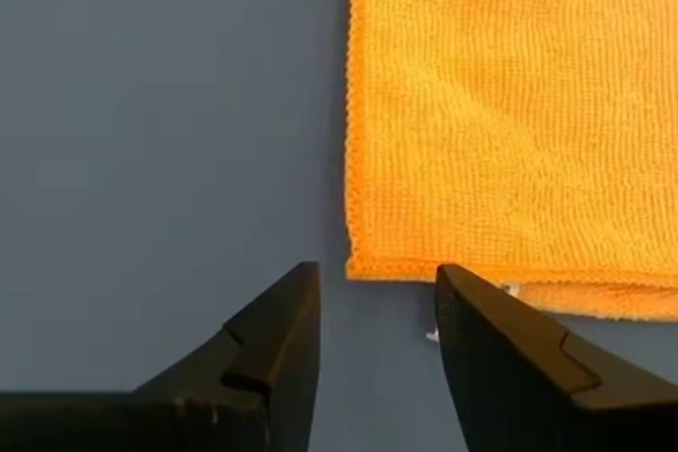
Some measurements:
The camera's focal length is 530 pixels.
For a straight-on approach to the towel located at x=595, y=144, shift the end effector 2.8 inches to the right and 0.6 inches up.
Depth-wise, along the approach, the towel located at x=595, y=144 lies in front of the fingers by 2.2 inches.
